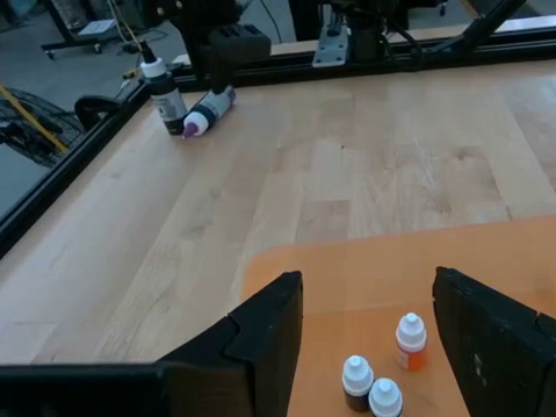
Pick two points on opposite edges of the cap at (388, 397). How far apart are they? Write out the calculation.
Physical size ≈ 1.7 cm
Edge pixels: (369, 397), (402, 397)
Size in the image = 402 - 369 = 33 px
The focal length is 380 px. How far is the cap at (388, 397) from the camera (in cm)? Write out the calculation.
Depth = focal length · physical size / size in the image = 380 · 1.7 / 33 = 19.6 cm
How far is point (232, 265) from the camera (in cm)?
32.7
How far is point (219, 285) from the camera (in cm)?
31.3
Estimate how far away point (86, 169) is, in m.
0.48
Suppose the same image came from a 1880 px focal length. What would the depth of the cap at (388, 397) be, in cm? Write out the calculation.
Depth = focal length · physical size / size in the image = 1880 · 1.7 / 33 = 96.8 cm
